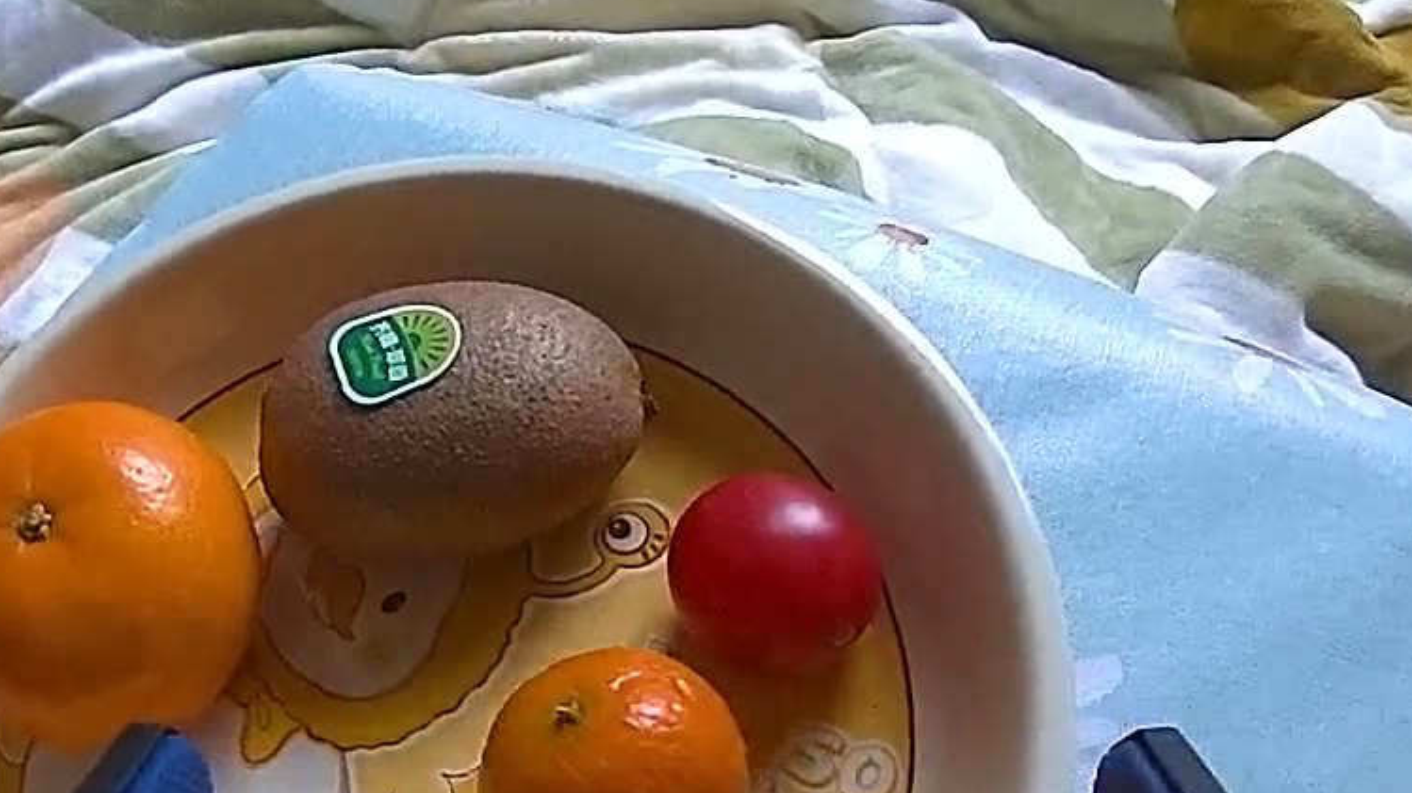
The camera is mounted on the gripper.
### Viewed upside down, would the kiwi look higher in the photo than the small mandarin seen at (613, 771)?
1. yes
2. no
2

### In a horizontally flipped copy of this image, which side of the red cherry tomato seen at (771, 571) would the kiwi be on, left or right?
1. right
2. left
1

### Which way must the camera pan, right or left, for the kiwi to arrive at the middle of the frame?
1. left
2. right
1

